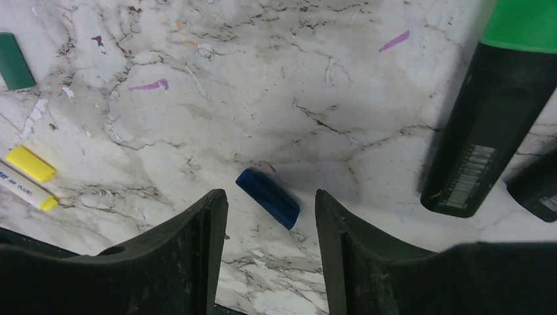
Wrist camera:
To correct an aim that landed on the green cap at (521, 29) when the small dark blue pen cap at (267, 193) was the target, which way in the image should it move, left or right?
left

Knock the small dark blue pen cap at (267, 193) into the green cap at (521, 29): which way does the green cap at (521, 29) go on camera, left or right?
right

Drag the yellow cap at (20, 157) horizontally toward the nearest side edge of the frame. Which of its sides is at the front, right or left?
left

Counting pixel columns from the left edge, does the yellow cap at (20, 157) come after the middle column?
no

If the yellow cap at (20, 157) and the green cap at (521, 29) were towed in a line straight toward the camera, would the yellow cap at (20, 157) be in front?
no

